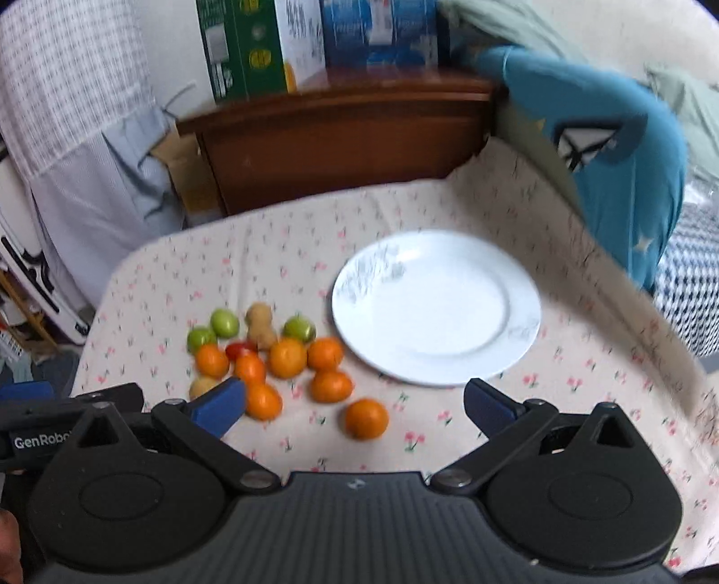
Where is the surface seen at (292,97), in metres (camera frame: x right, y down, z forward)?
(-0.084, -0.277, 0.389)

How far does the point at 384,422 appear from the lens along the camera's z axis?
22.8cm

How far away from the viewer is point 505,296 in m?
0.316

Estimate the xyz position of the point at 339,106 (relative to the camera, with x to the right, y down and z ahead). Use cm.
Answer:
(-2.2, -27.2, 41.3)

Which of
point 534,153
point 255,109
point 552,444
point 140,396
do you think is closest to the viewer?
point 552,444

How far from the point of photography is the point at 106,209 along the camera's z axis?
529 millimetres

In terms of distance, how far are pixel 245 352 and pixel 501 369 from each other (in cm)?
22.0

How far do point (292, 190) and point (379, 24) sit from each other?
387 mm

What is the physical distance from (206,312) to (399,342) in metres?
0.214

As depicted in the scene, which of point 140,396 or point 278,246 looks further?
point 278,246

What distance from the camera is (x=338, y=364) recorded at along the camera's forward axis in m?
0.280

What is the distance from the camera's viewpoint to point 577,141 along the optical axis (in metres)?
0.254

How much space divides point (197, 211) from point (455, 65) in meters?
0.623

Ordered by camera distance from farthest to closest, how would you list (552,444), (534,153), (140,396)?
(534,153) → (140,396) → (552,444)

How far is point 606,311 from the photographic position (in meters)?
0.262

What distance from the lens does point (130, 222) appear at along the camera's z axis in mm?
568

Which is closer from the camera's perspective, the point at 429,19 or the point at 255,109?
the point at 255,109

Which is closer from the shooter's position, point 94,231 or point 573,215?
point 573,215

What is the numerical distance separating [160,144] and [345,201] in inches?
19.46

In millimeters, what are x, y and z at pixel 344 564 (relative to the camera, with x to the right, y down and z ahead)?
(-1, 37, 37)

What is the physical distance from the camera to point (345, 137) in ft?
1.480

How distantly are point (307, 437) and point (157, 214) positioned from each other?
62.7 cm

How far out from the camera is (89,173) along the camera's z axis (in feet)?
1.538
